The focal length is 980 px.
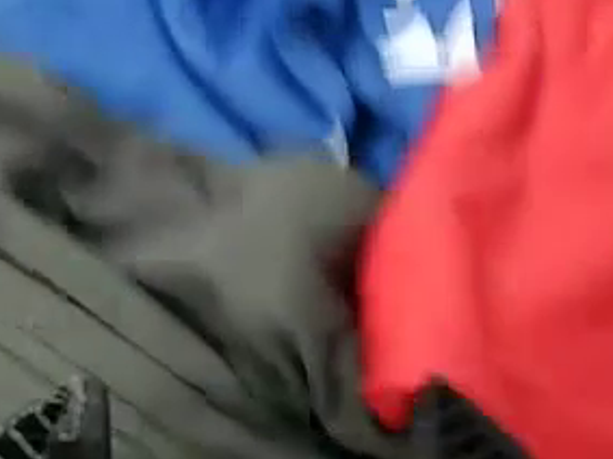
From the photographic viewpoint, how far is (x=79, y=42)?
259mm

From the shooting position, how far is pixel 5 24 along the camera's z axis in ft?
0.86

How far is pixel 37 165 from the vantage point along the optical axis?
24.2 cm

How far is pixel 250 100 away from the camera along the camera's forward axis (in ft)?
0.81

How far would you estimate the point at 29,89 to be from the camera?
0.807 ft

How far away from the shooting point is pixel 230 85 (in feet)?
0.81

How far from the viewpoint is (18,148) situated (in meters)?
0.24
